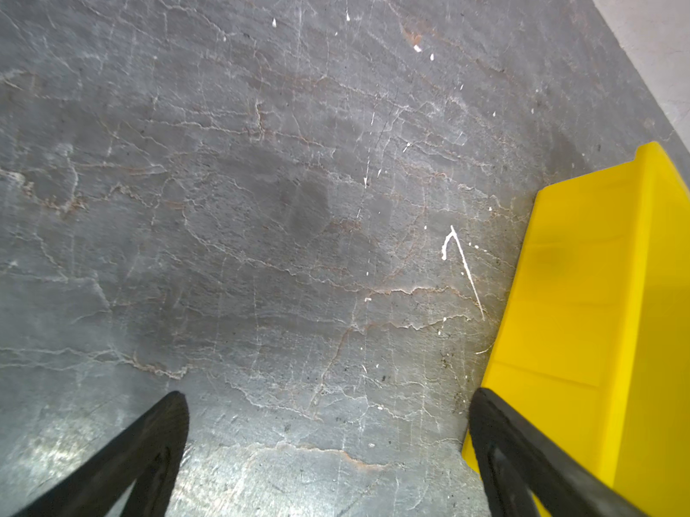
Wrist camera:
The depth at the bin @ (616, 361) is 148 mm.
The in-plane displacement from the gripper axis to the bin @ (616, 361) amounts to 148 mm right and 26 mm down.
